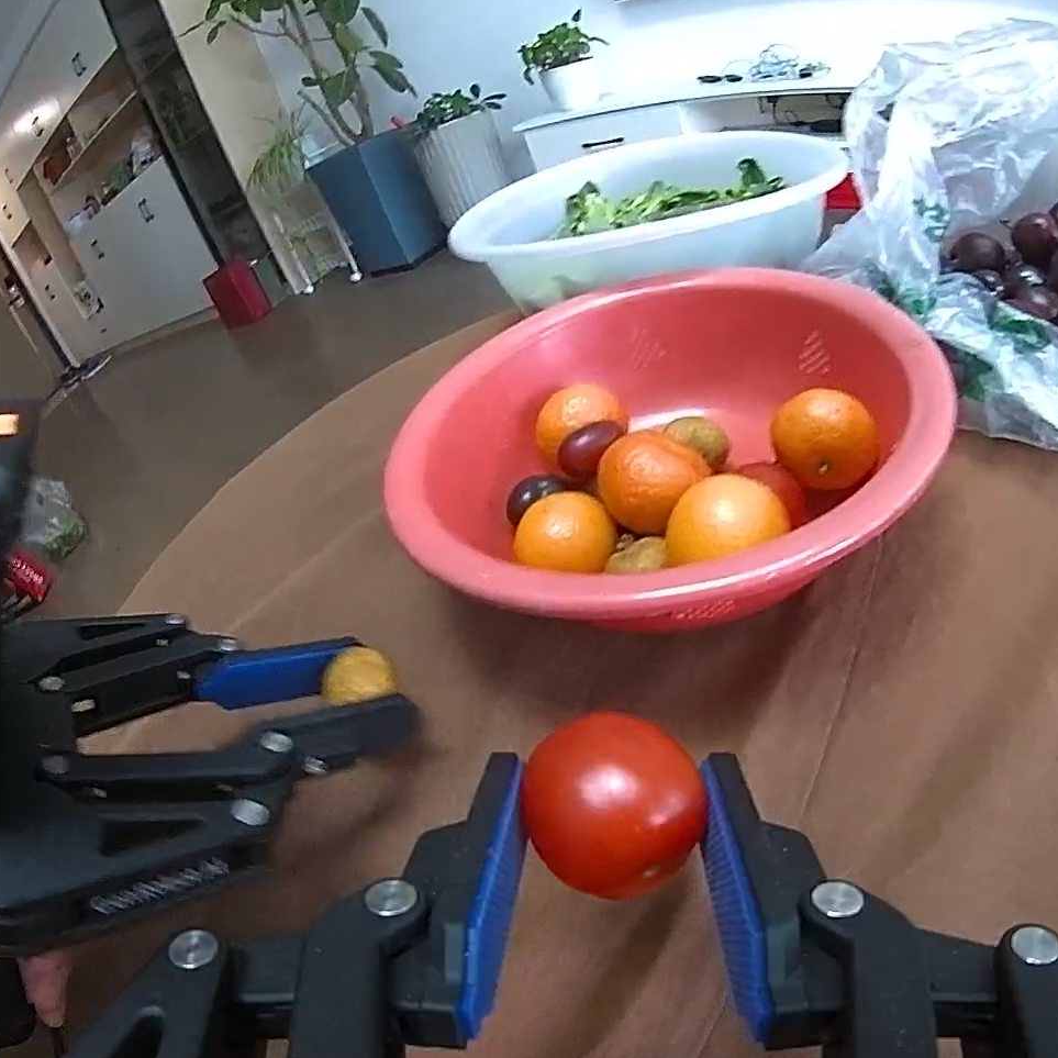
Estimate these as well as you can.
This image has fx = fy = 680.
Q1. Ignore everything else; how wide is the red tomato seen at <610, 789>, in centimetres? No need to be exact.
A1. about 3cm

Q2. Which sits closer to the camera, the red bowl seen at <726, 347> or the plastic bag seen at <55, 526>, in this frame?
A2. the red bowl

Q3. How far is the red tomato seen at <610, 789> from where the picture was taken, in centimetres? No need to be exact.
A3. about 10cm

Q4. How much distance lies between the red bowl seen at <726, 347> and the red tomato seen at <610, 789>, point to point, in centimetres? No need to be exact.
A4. about 23cm

